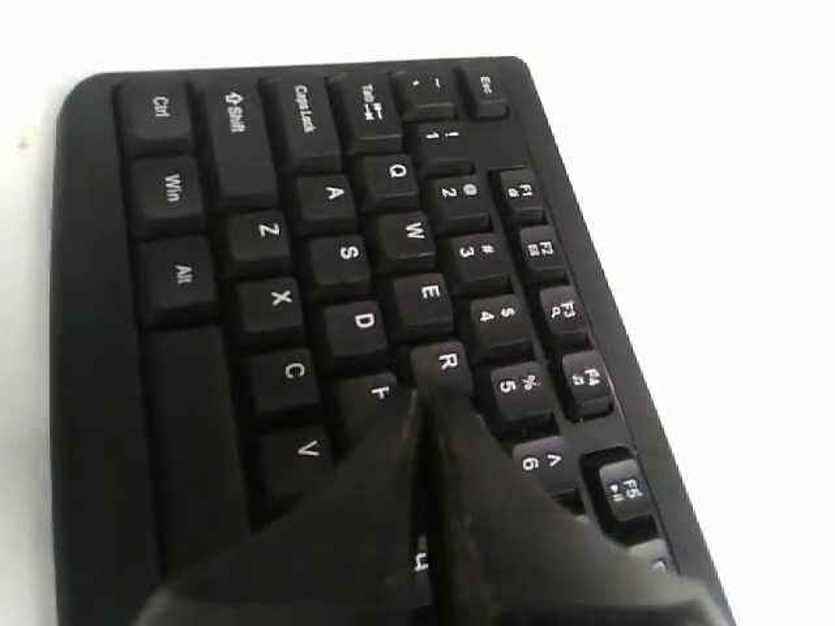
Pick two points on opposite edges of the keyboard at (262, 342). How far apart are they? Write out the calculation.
Actual span ≈ 14.6 cm
Edges: (52, 349), (625, 331)
Span in pixels = √((625 − 52)² + (349 − 331)²) = 573 px
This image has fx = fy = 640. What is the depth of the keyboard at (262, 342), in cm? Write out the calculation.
Distance = focal length × actual span ÷ span in pixels = 640 × 14.6 ÷ 573 = 16.3 cm
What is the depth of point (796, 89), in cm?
26.8
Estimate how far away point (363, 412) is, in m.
0.152
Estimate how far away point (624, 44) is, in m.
0.252
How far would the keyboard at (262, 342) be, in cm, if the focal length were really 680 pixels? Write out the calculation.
Distance = focal length × actual span ÷ span in pixels = 680 × 14.6 ÷ 573 = 17.3 cm
